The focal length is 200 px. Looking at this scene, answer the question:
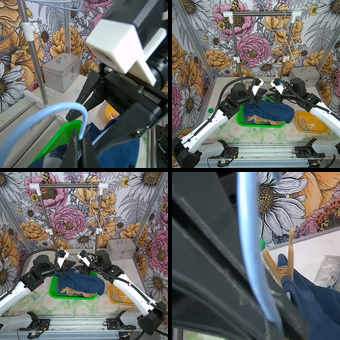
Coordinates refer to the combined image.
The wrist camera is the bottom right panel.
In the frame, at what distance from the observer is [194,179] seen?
0.088 metres

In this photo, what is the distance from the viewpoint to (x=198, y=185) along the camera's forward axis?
87 mm

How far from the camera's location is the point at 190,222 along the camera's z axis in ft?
0.279

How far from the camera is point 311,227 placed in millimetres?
765

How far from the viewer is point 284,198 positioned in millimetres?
693

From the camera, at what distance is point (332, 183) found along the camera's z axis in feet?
2.217

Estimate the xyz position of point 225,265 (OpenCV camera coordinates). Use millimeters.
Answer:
(-9, 3, 80)

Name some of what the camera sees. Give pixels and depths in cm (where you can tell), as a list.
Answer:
- peach clothespin [283, 270]
- navy t-shirt [328, 325]
- small tube [331, 271]: 52.3 cm

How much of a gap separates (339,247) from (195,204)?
625 mm

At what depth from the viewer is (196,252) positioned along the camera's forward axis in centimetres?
7.9

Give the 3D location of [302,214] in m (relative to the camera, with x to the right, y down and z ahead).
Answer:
(0.167, -0.137, 0.730)

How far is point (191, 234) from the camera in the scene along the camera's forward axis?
0.270 feet
